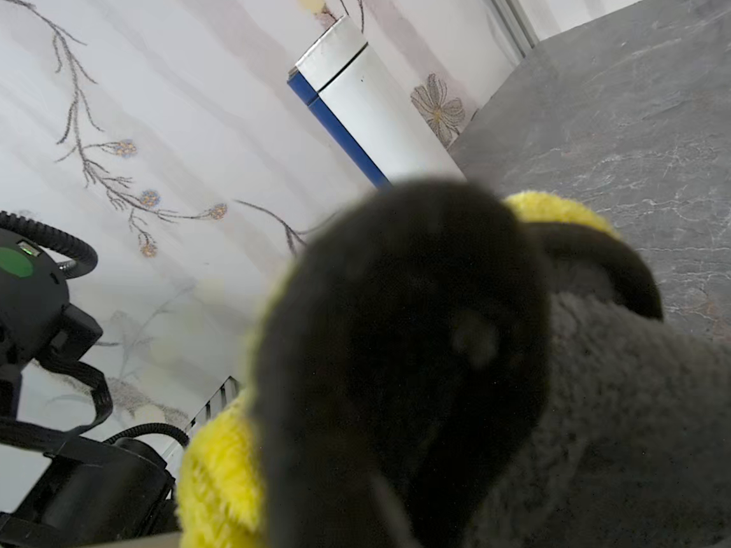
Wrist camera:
camera-to-point x=456, y=109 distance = 28.1 in
farthest of point x=644, y=55 and point x=118, y=131 = Point x=118, y=131
point x=572, y=67–point x=93, y=306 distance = 27.4 in
point x=160, y=384 depth (from camera) = 26.2 in
camera-to-point x=93, y=306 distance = 24.6 in
point x=39, y=28 observed depth = 21.8 in
